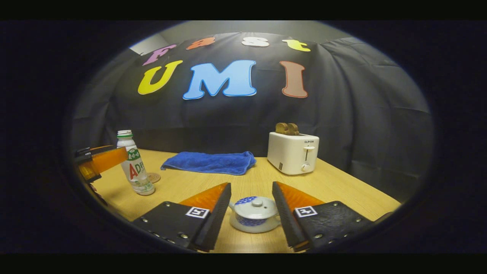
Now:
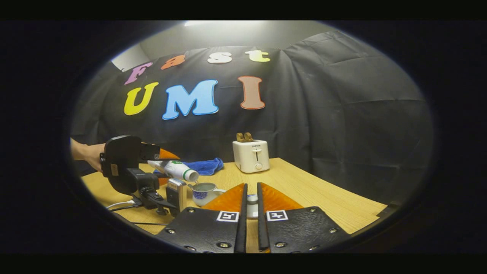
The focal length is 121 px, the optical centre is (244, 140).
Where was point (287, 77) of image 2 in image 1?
[329, 69]
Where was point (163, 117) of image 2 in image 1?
[184, 96]
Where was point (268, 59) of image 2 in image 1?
[308, 49]
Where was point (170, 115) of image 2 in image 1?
[193, 95]
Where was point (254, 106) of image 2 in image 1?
[297, 94]
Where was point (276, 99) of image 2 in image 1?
[319, 90]
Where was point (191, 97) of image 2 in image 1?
[222, 76]
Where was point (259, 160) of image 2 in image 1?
[307, 160]
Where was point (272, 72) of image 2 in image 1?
[313, 63]
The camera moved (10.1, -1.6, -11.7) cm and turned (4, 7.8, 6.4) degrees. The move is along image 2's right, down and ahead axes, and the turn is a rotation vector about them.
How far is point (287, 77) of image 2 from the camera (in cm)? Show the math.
In image 1: (329, 69)
Lens distortion: too large to triangulate
Estimated depth ~ 69.1 cm
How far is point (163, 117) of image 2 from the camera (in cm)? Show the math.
In image 1: (184, 96)
Lens distortion: too large to triangulate
Estimated depth ~ 62.3 cm
